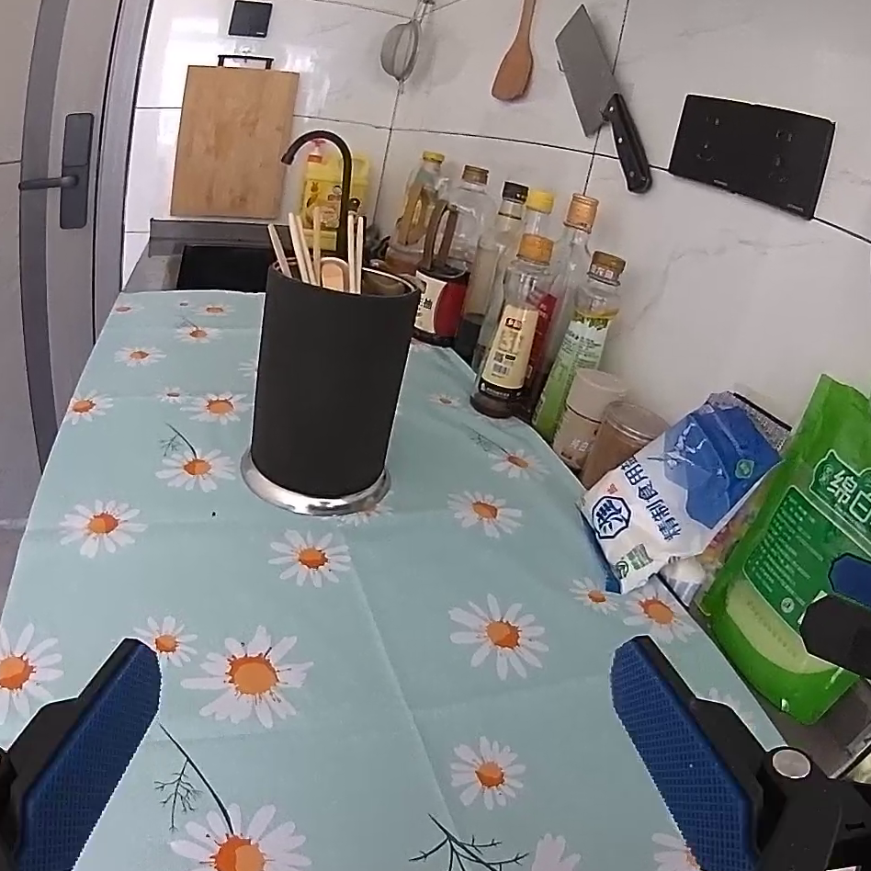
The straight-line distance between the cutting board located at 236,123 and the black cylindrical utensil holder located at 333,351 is 103.0 centimetres.
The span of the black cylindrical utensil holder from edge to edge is 9.9 centimetres.
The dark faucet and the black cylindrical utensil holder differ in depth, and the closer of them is the black cylindrical utensil holder.
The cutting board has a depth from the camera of 103.0 centimetres.
